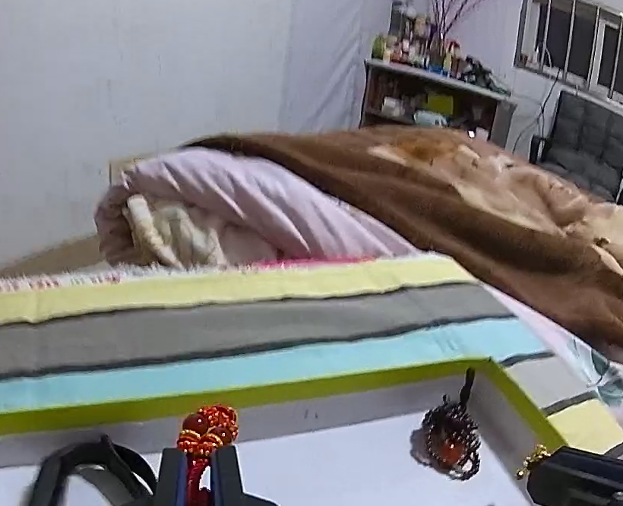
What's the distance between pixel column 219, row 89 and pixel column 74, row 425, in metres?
1.498m
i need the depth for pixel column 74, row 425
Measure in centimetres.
16.6cm
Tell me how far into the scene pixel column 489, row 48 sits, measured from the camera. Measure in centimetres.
228.8cm
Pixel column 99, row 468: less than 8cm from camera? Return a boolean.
False
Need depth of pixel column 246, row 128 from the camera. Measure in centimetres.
169.9cm
